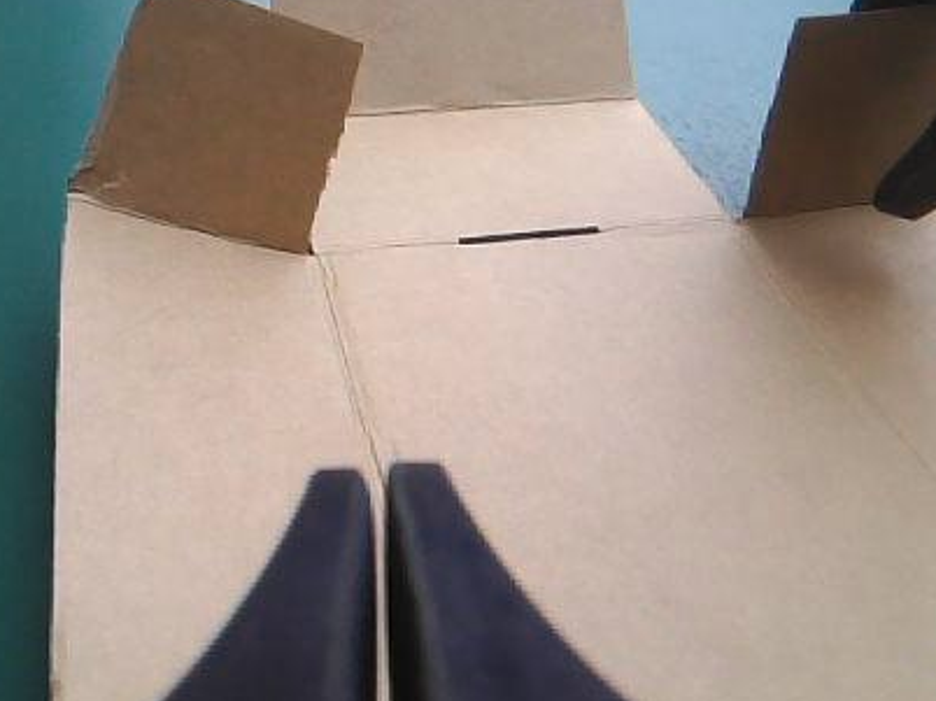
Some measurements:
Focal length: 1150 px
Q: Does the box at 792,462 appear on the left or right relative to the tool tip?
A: right
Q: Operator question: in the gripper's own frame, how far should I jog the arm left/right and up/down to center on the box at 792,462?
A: right by 5.5 inches, down by 5.1 inches
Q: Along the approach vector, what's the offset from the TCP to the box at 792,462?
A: 9.0 inches
